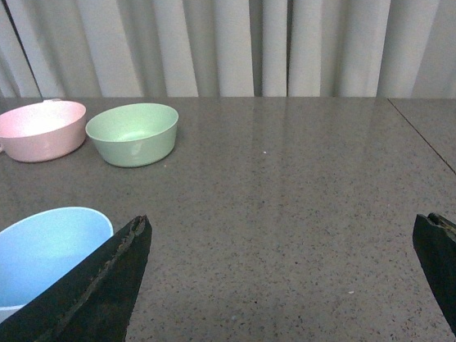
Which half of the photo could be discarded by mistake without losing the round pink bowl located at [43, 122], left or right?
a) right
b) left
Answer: a
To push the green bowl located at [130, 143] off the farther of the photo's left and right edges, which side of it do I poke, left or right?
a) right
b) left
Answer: b
